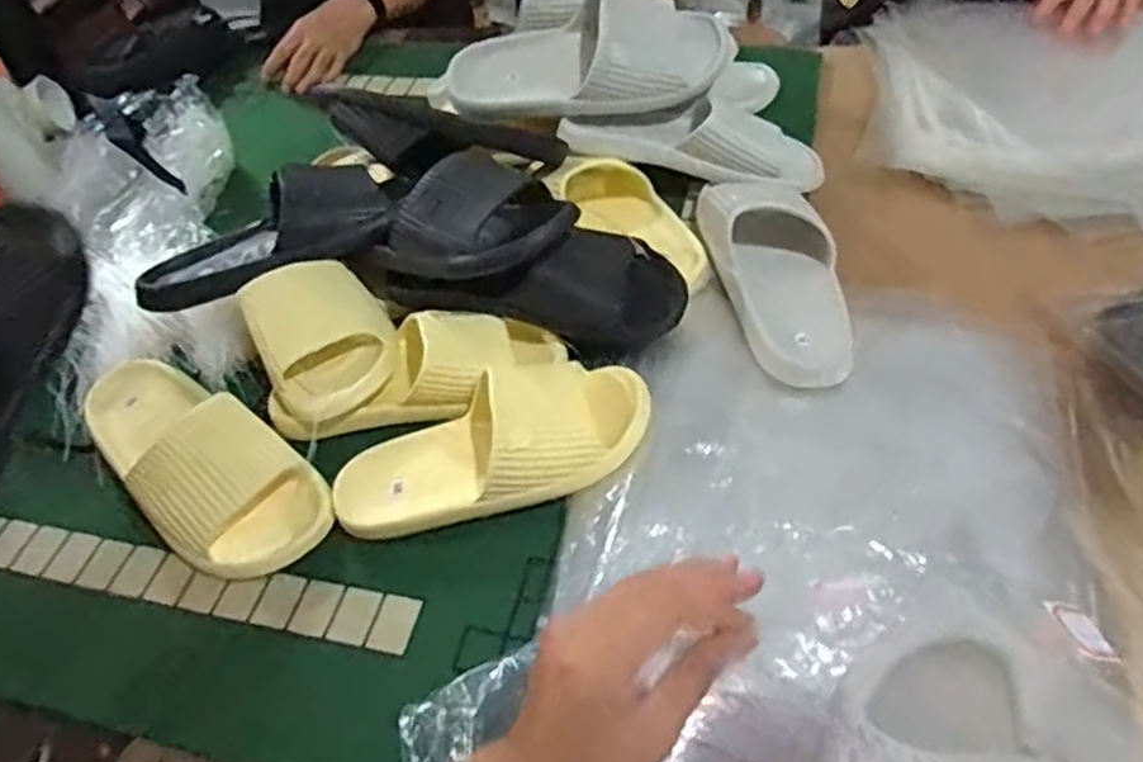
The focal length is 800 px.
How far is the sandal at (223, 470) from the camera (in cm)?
63.1
